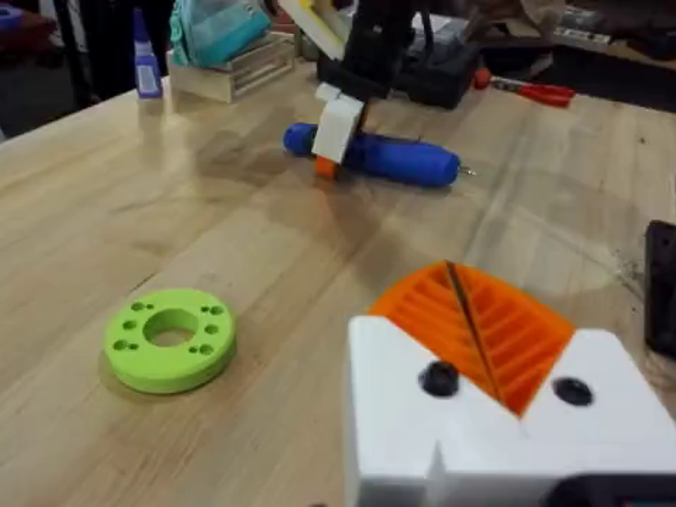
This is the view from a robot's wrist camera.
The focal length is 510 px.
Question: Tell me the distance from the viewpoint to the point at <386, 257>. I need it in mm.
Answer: 483 millimetres

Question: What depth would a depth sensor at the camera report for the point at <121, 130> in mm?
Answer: 655 millimetres

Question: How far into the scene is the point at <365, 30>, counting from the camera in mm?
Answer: 506 millimetres

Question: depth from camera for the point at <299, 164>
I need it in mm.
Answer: 615 millimetres

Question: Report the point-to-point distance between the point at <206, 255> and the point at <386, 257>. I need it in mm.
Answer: 166 millimetres

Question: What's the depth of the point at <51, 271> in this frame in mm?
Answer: 431 millimetres

